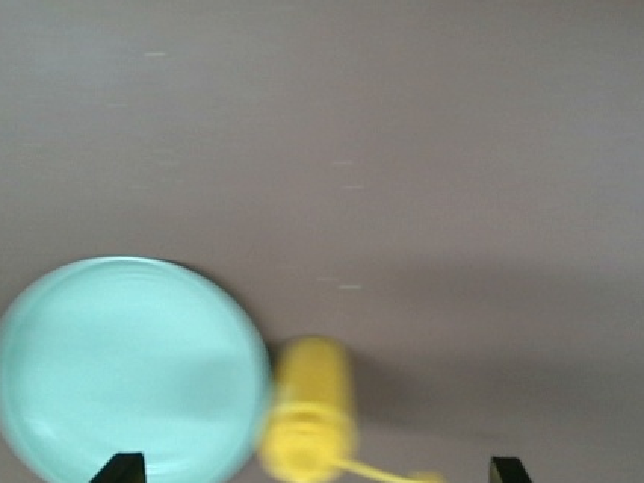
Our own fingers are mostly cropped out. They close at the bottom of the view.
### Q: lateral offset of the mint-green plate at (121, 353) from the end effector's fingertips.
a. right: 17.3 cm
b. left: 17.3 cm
b

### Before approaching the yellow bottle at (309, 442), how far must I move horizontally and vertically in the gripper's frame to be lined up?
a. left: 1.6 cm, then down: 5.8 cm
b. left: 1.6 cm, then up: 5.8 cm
a

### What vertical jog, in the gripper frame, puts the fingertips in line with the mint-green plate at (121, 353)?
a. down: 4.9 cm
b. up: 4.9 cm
a

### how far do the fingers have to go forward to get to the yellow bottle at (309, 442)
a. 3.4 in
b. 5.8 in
b

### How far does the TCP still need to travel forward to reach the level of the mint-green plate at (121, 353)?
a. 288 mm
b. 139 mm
a

